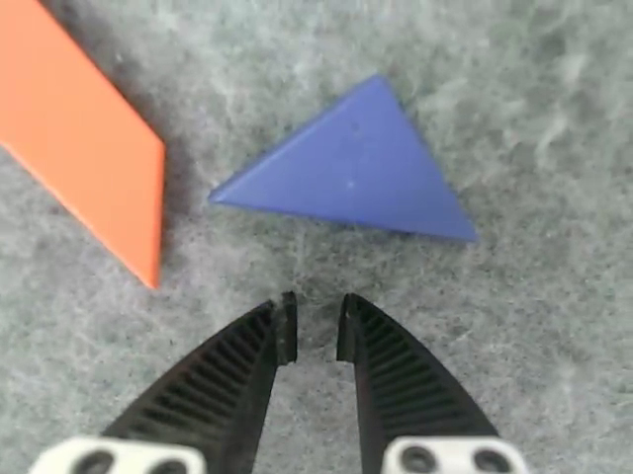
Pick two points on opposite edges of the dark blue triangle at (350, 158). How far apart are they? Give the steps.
Actual span ~ 3.2 cm
Endpoints: (341, 222), (363, 81)
Apparent span = sqrt((363 - 341)**2 + (222 - 81)**2) = 143 px
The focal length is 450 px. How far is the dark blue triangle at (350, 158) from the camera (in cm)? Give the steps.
Depth = focal length * actual span / apparent span = 450 * 3.2 / 143 = 10.1 cm
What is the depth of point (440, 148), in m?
0.114
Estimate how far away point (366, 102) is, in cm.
10.1
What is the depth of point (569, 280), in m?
0.127
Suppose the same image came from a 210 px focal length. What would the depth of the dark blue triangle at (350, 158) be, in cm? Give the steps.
Depth = focal length * actual span / apparent span = 210 * 3.2 / 143 = 4.7 cm
